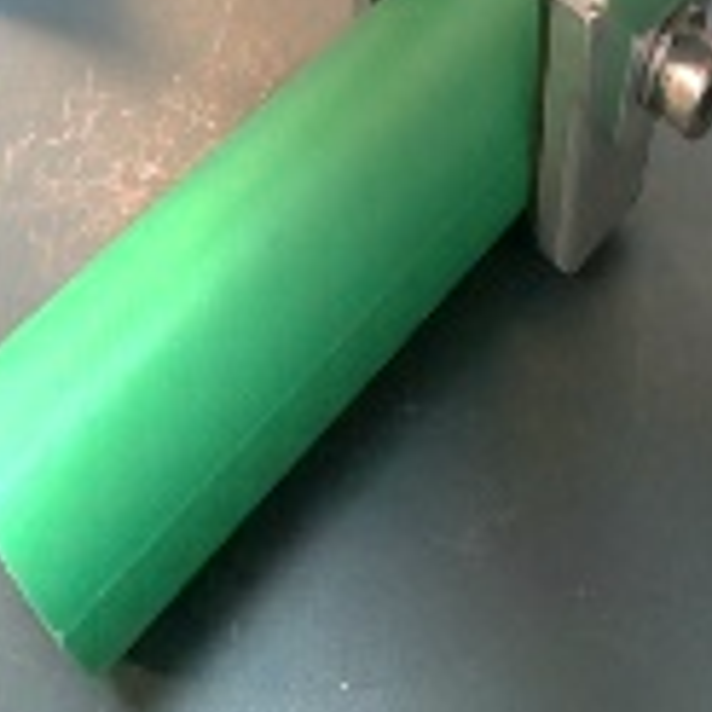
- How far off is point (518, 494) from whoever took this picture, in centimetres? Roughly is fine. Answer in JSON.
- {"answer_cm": 13}
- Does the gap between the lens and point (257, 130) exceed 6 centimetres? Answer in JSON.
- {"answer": true}
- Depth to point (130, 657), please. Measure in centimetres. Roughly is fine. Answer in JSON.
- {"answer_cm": 13}
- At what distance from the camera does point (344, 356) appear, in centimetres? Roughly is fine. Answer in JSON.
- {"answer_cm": 13}
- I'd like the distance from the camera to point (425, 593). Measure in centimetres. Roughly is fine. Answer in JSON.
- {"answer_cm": 13}
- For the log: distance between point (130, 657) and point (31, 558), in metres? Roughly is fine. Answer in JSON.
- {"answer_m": 0.02}
